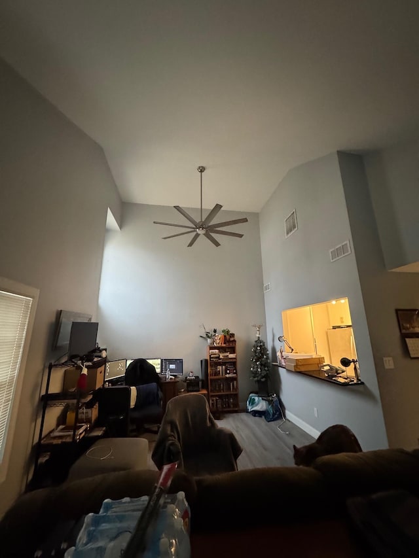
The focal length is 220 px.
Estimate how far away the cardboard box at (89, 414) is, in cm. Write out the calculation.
Opposite edges: (84, 405), (84, 423)
Real span ≈ 21.4 cm
Apparent span = 423 - 405 = 18 px
Depth = focal length × real span / apparent span = 220 × 21.4 / 18 = 261.6 cm
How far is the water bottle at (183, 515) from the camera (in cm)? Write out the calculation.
Opposite edges: (177, 493), (190, 528)
Real span ≈ 11.7 cm
Apparent span = √((190 - 177)² + (528 - 493)²) = 37 px
Depth = focal length × real span / apparent span = 220 × 11.7 / 37 = 69.6 cm
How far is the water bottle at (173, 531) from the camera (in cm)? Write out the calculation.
Opposite edges: (173, 497), (173, 557)
Real span ≈ 16.1 cm
Apparent span = 557 - 497 = 60 px
Depth = focal length × real span / apparent span = 220 × 16.1 / 60 = 59.0 cm
